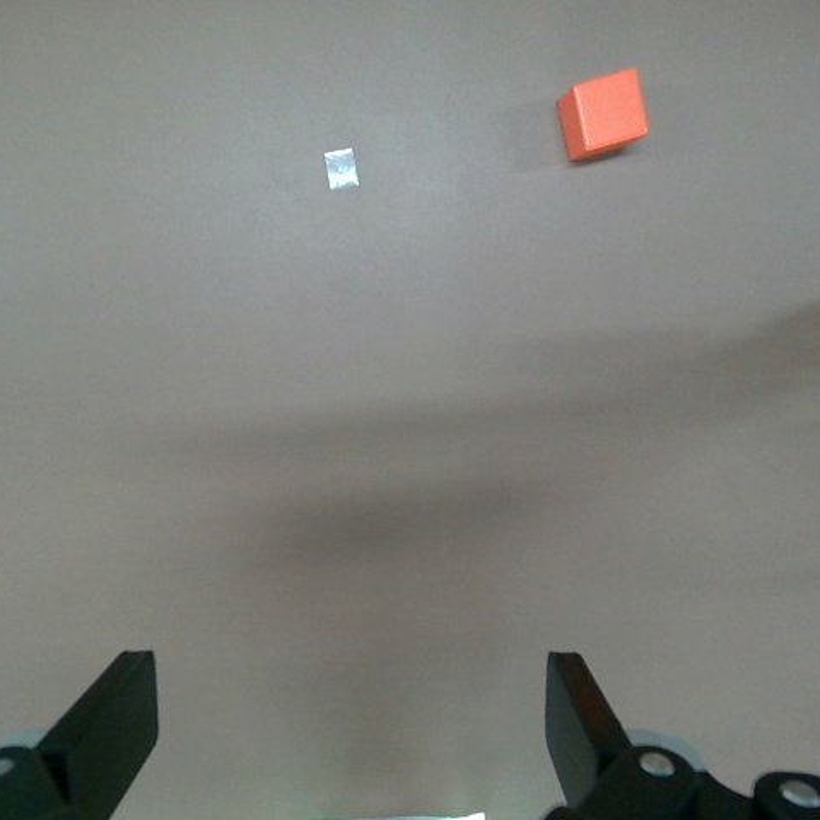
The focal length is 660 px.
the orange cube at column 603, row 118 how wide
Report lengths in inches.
2.4 in
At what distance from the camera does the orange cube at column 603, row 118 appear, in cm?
50.0 cm
